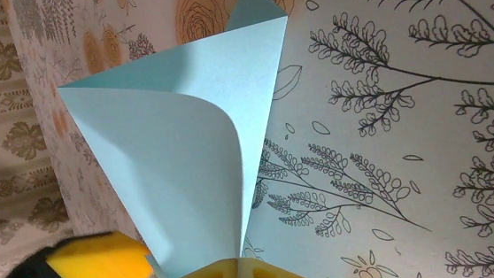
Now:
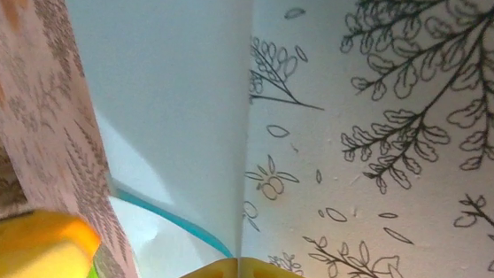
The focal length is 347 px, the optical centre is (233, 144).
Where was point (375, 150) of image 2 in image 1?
[477, 271]
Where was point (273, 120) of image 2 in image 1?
[379, 226]
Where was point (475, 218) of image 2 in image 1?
out of view
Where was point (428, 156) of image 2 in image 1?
out of view
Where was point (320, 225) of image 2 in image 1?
out of view
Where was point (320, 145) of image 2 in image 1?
[424, 255]
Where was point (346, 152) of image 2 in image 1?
[449, 266]
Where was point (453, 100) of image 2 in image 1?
out of view
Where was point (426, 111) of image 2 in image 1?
out of view
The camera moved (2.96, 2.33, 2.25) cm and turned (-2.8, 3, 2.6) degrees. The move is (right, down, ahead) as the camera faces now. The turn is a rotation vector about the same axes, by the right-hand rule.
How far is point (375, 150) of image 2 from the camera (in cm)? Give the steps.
In image 1: (477, 271)
Lens distortion: small
Corrected for the turn = (477, 271) rotated by (2.8, -3, -2.6) degrees = (452, 238)
Shift in y = 238 - 150 = 88 px
Pixels from centre = 238 - 144 = 94 px
Depth = (focal length * move down - pixels from centre * move ahead) / shift = (347 * 2.33 - 94 * 2.25) / 88 = (808.51 - 211.5) / 88 = 597.01 / 88 = 6.8 cm
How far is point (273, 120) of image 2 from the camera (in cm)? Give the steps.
In image 1: (379, 226)
Lens distortion: small
Corrected for the turn = (379, 226) rotated by (2.8, -3, -2.6) degrees = (360, 201)
Shift in x = 360 - 273 = 87 px
Pixels from centre = 360 - 233 = 127 px
Depth = (focal length * move right - pixels from centre * move ahead) / shift = (347 * 2.96 - 127 * 2.25) / 87 = (1027.12 - 285.75) / 87 = 741.37 / 87 = 8.5 cm
